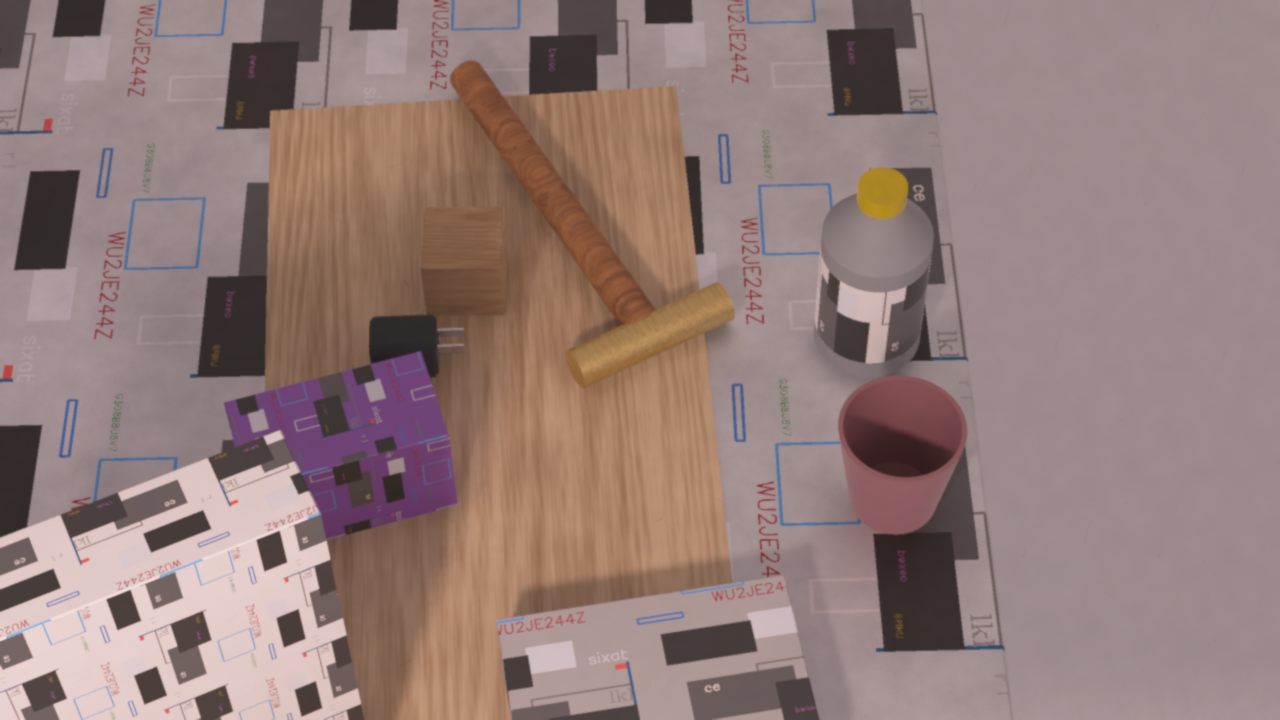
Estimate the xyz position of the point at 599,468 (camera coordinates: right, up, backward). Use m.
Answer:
(-0.025, -0.067, -1.516)

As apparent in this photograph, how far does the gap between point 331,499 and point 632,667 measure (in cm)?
21.2

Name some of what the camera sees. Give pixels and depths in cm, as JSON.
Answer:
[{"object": "plug", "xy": [411, 339], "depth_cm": 153.2}, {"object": "hammer", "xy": [589, 248], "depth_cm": 158.8}]

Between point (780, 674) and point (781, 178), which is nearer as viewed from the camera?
point (780, 674)

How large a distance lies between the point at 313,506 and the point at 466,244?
42.1 cm

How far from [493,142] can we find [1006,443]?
111.3 centimetres

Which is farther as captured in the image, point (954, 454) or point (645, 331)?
point (645, 331)

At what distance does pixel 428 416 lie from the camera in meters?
1.45

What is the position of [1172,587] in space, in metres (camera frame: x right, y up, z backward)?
(0.550, -0.235, -2.518)

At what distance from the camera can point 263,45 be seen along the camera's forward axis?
1.73 metres

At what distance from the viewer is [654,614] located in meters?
1.41

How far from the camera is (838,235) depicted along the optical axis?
148.1 cm

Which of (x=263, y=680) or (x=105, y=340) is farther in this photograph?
(x=105, y=340)

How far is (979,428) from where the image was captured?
2.64m

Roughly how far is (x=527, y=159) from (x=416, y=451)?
27.5 centimetres

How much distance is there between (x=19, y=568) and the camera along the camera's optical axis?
3.760 ft

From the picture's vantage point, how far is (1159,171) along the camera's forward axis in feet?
9.35

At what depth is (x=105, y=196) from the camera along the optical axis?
1652mm
